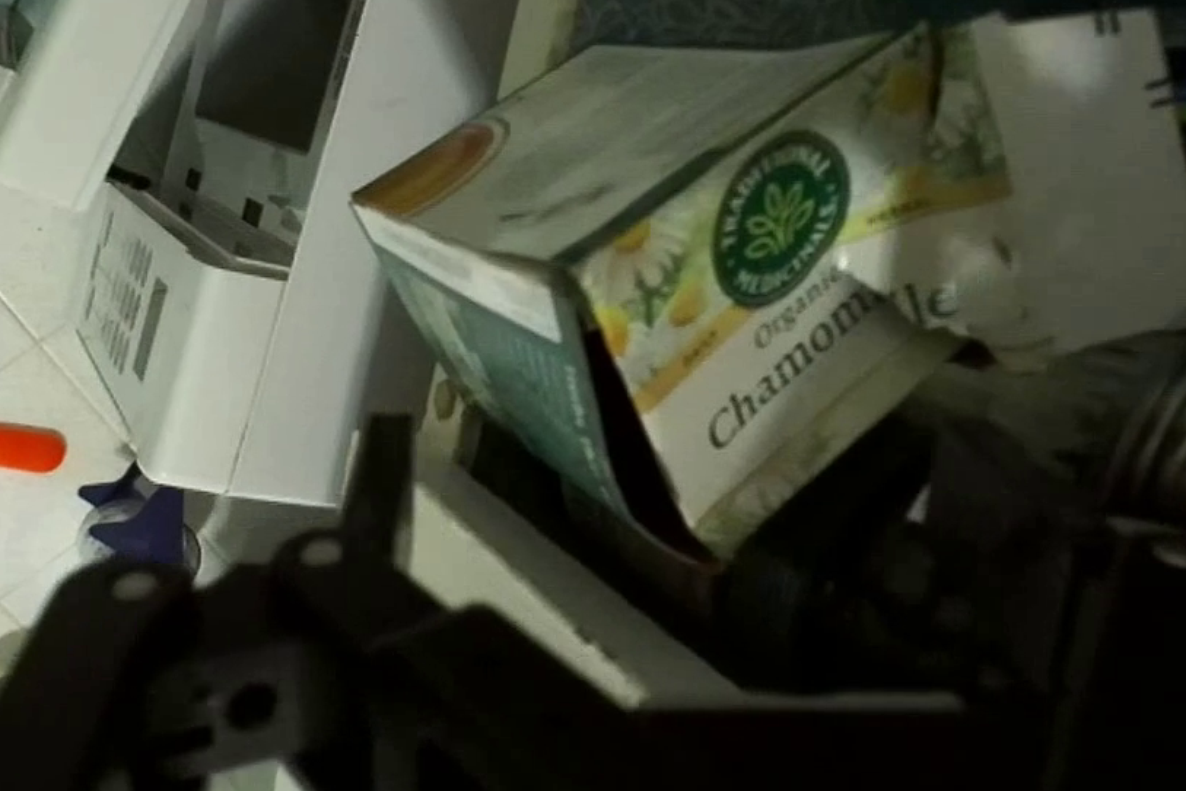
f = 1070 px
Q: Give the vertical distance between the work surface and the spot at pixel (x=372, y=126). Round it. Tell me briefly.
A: Its height is 27 centimeters.
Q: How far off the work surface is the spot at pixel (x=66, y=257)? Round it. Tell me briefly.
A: It's 0 centimeters up.
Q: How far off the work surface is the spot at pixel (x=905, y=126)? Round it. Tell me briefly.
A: Its height is 48 centimeters.
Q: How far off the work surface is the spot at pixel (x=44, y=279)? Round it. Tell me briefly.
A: It's 0 centimeters up.
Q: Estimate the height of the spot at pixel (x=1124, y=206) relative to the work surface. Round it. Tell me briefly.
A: It's 50 centimeters up.
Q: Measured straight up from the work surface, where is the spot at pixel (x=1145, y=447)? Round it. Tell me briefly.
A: Its height is 49 centimeters.
